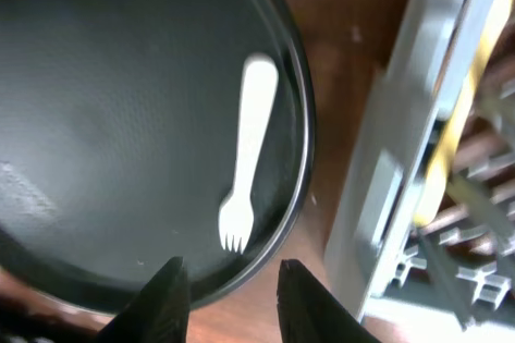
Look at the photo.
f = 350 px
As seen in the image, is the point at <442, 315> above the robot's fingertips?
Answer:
no
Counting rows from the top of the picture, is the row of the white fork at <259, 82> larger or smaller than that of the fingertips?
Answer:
smaller
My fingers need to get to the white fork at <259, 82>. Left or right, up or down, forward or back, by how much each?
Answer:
right by 18 mm, up by 6 mm, forward by 183 mm
